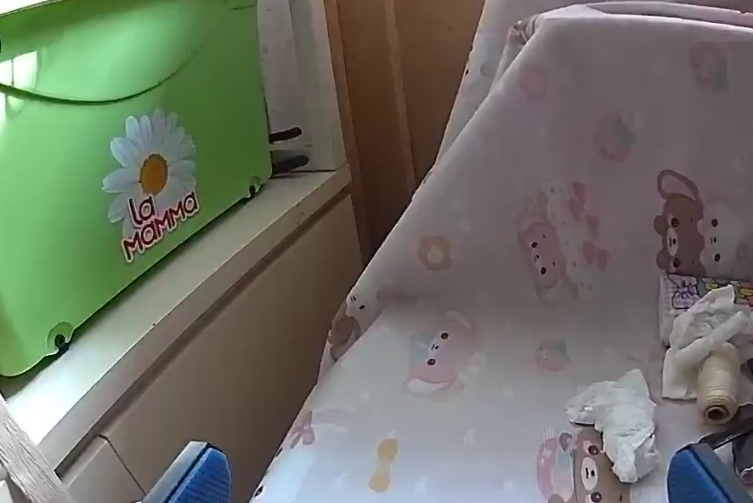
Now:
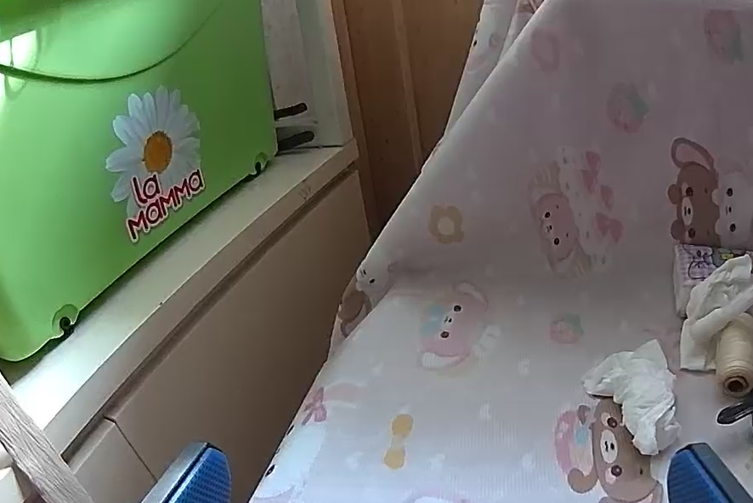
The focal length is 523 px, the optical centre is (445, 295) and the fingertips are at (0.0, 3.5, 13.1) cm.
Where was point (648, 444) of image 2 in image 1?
[627, 471]
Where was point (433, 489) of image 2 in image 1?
out of view
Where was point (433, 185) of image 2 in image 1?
[422, 214]
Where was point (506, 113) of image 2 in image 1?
[495, 143]
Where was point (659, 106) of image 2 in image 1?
[645, 136]
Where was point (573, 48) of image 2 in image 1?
[560, 79]
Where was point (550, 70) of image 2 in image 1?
[538, 101]
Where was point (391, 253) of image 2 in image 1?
[380, 280]
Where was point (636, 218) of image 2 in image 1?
[623, 246]
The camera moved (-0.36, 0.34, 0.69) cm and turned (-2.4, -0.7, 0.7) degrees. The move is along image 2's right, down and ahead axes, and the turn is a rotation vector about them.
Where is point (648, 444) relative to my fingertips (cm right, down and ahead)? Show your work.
Same point in image 1: (627, 471)
Lens distortion: too large to triangulate
Depth by eye ≈ 22.2 cm
Right of the camera ≈ 9.4 cm
Down from the camera ≈ 6.8 cm
From the fingertips = (right, down, depth) - fingertips = (9.4, 6.8, 22.2) - (0.0, 3.5, 13.1) = (9.4, 3.3, 9.1) cm
Would closing now pinch that exact spot? no
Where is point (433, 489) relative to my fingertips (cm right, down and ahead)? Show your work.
Same point in image 1: out of view, so can't triangulate
Depth by eye ≈ 22.9 cm
Right of the camera ≈ -0.5 cm
Down from the camera ≈ 8.9 cm
From the fingertips = (right, down, depth) - fingertips = (-0.5, 8.9, 22.9) - (0.0, 3.5, 13.1) = (-0.5, 5.4, 9.8) cm
Would closing now pinch that exact spot? no
